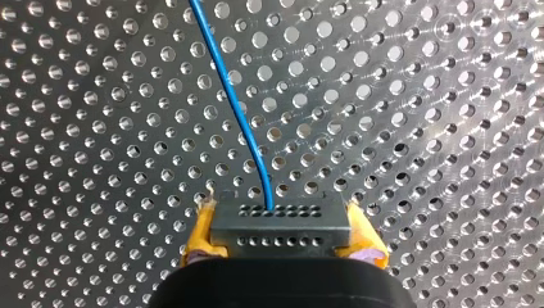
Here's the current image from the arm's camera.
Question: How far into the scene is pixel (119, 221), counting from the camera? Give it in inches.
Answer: The depth of pixel (119, 221) is 11.4 in.

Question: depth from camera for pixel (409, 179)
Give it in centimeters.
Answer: Pixel (409, 179) sits 25.7 cm from the camera.

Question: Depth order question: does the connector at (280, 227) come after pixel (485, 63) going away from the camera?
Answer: No

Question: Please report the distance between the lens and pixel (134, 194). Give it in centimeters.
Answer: Pixel (134, 194) is at a depth of 28.5 cm.

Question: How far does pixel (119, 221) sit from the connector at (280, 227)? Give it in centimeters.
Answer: The real-world distance between the connector at (280, 227) and pixel (119, 221) is approximately 20.8 cm.

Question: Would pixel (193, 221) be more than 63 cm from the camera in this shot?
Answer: No

